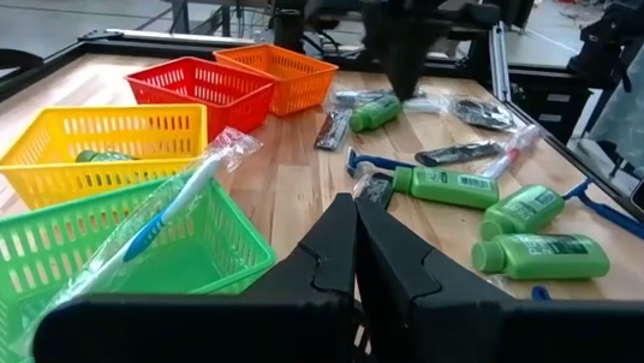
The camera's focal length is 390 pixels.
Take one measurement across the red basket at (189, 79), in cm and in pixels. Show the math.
Real size ≈ 17.4 cm
Edges: (127, 79), (265, 115)
Apparent size = √((265 − 127)² + (115 − 79)²) = 143 px
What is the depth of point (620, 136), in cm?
274.1
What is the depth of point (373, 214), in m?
0.091
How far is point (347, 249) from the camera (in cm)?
7.4
